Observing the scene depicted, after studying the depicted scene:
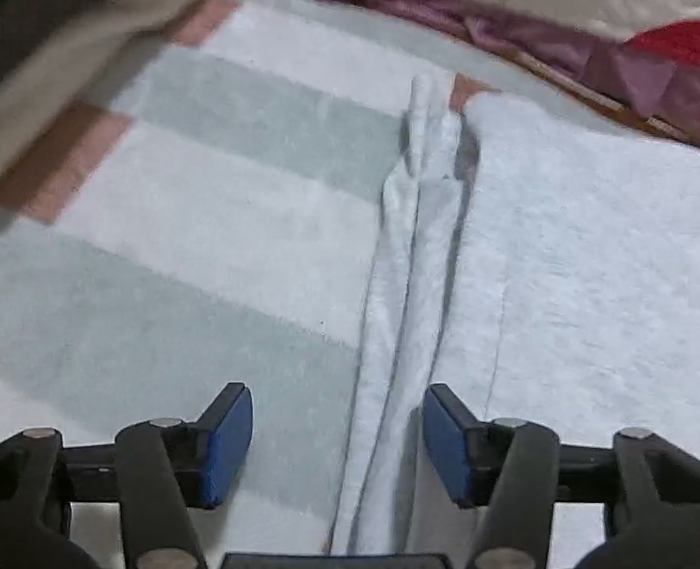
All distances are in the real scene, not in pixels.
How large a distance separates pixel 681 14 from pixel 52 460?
38.8 centimetres

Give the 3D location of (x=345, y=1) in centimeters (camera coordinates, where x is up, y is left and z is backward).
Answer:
(19.1, 0.2, -36.2)

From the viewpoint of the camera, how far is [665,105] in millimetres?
345

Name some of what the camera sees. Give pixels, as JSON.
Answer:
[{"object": "narrow rumpled strip", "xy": [404, 326]}]

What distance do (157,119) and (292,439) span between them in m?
0.18

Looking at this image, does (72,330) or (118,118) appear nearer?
(72,330)

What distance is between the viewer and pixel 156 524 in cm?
6.8

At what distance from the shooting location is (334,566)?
0.208 feet

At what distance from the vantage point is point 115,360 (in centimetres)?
20.9

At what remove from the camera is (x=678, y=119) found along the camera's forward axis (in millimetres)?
348

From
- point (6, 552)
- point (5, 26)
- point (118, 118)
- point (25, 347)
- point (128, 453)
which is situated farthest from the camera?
point (118, 118)

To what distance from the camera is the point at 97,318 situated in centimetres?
21.6

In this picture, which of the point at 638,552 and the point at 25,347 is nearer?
the point at 638,552

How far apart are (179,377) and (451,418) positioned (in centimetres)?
12.5

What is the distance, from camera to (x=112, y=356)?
210 millimetres

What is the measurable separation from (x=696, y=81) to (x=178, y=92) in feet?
1.08

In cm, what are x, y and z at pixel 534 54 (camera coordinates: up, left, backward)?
(15.1, -12.4, -35.1)

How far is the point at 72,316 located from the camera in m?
0.21
